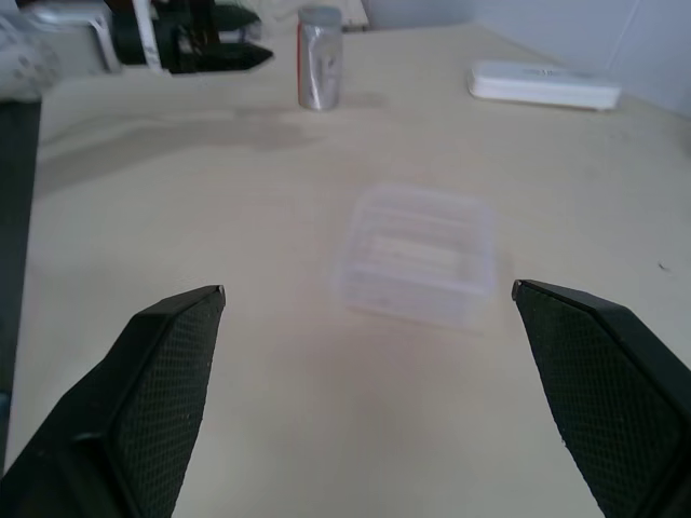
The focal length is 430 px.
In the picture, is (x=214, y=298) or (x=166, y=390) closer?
(x=166, y=390)

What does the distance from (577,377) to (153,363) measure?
0.073 meters

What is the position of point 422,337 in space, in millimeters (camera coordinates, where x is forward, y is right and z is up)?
(279, 53, -53)

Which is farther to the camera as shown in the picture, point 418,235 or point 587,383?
point 418,235

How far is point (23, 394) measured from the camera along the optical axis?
0.841 ft

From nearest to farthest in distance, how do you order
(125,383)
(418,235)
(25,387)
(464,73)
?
(125,383) → (25,387) → (418,235) → (464,73)

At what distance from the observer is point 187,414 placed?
0.250 ft

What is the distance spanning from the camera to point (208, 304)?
0.092 metres

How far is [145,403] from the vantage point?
6.1cm

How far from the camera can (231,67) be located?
39.2cm

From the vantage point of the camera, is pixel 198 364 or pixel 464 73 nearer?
pixel 198 364

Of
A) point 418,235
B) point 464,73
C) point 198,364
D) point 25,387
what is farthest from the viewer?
point 464,73

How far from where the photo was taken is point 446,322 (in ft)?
0.950

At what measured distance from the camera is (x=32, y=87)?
0.345 meters

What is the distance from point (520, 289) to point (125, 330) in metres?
0.084

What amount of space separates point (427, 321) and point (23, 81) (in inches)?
14.45

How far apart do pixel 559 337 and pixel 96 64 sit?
0.422m

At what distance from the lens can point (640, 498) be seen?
0.061 meters

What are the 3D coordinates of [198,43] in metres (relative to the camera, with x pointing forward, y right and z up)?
(0.368, -0.126, 0.186)

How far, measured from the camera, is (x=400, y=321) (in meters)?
0.290

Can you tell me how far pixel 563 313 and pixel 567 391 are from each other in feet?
0.048

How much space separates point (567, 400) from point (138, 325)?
0.261 feet

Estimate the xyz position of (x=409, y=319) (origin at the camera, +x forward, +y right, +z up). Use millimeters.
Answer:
(290, 46, -43)
